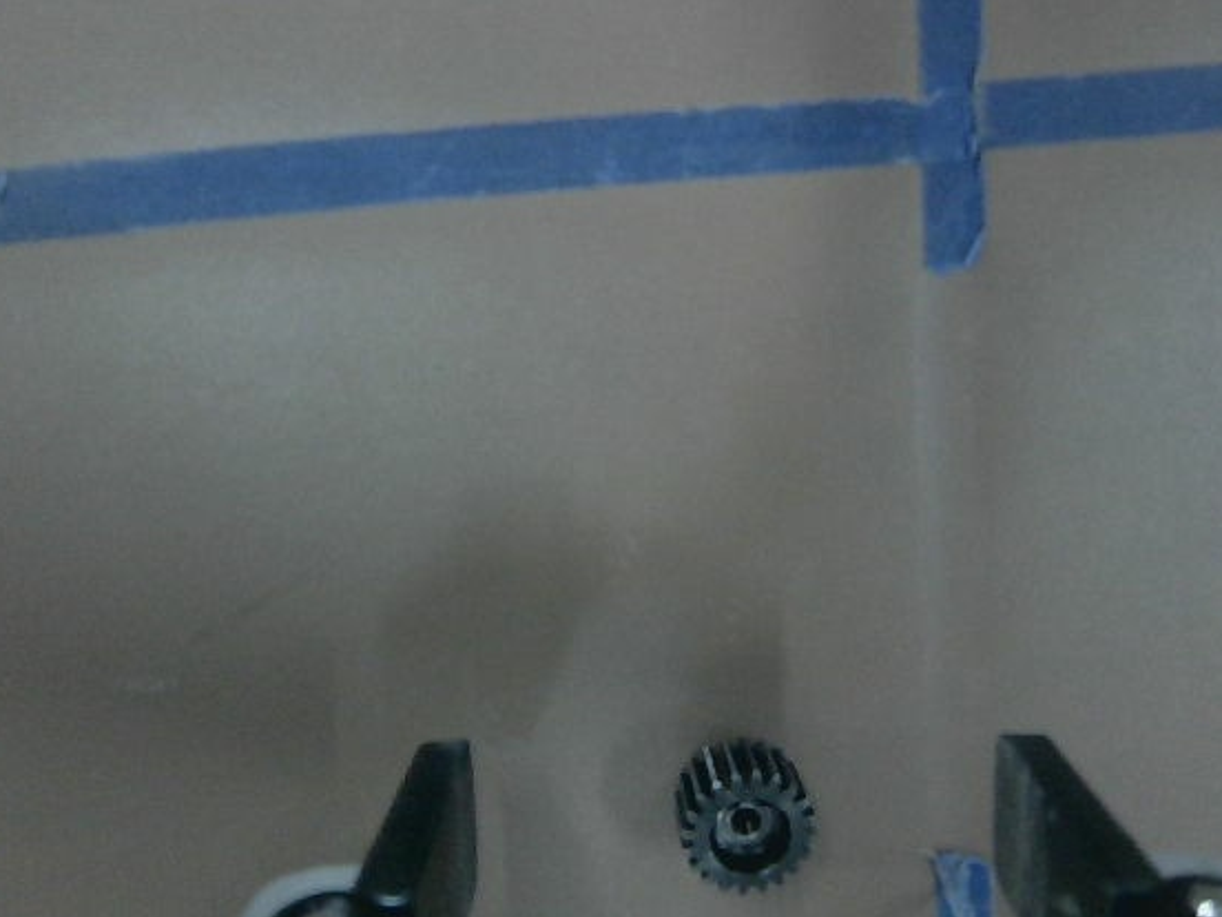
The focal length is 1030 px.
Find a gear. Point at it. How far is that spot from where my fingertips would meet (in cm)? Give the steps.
Where the fingertips would meet: pixel (729, 775), depth ≈ 16.0 cm
Gear: pixel (744, 807), depth ≈ 16.8 cm
Ahead = object depth - fingertip depth = 16.8 - 16.0 = 0.8 cm
Right of the fingertips ≈ 0.3 cm
Down from the fingertips ≈ 0.8 cm
Straight-line distance = √(ahead² + right² + down²) = √(0.8² + 0.3² + 0.8²) = 1.2 cm
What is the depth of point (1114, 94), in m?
0.16
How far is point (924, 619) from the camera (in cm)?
17.1
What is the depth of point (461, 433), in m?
0.16
